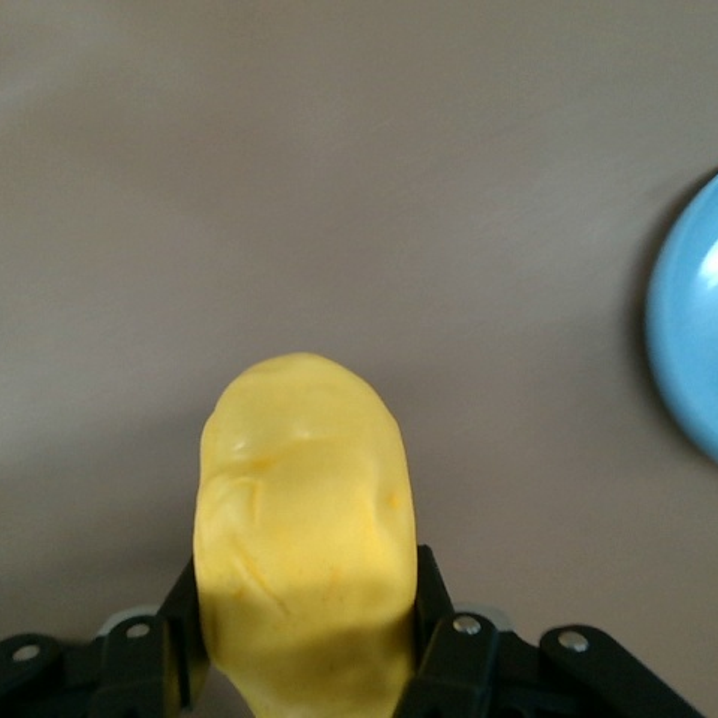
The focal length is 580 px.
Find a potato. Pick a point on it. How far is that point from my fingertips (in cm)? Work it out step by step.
Where the fingertips would meet: at (313, 572), depth ≈ 16.4 cm
Potato: at (304, 539), depth ≈ 11.4 cm
Forward = object depth − fingertip depth = 11.4 − 16.4 = -5.0 cm
Right of the fingertips ≈ 0.1 cm
Down from the fingertips ≈ -2.5 cm
Distance = √(forward² + right² + down²) = √((-5.0)² + 0.1² + (-2.5)²) = 5.6 cm
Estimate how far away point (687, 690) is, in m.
0.333
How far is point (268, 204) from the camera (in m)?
0.345
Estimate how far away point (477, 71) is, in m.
0.326
